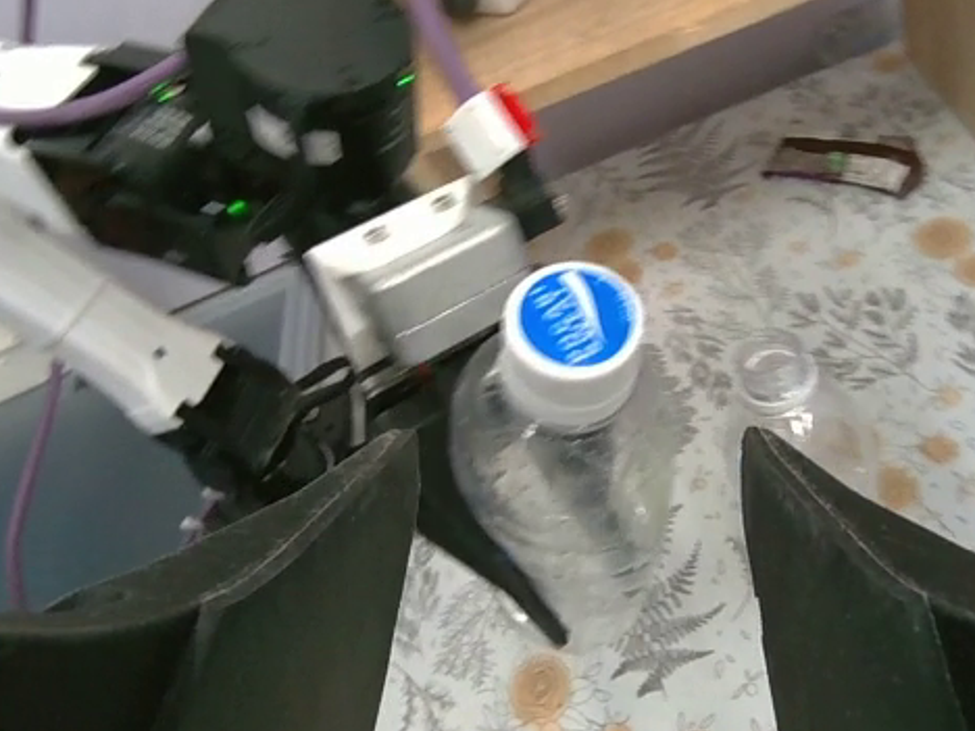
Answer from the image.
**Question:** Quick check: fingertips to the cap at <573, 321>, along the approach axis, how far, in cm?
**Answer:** 3.1 cm

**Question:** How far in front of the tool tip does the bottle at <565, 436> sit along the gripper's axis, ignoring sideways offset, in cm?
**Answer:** 2.3 cm

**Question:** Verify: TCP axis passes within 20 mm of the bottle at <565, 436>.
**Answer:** no

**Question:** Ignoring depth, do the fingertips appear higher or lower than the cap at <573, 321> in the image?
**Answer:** lower

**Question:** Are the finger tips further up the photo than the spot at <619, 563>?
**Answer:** yes

